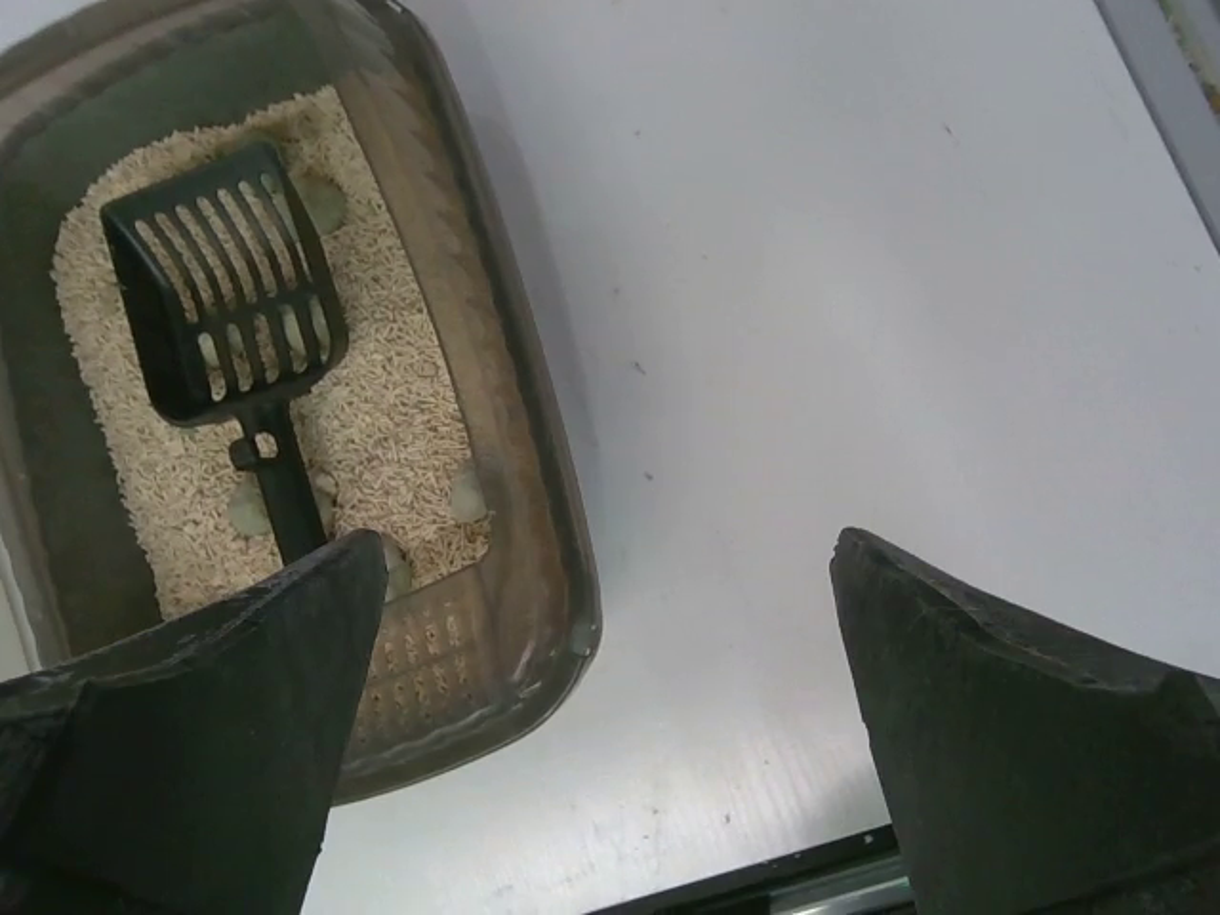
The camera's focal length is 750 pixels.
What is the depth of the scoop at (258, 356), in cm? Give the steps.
Actual size ≈ 9.8 cm
Edges: (147, 392), (347, 329)
Apparent size = sqrt((347 - 147)^2 + (392 - 329)^2) = 210 px
Distance = focal length * actual size / apparent size = 750 * 9.8 / 210 = 35.0 cm
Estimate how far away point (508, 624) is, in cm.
28.3
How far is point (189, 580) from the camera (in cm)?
38.5
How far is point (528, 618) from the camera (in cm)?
28.1
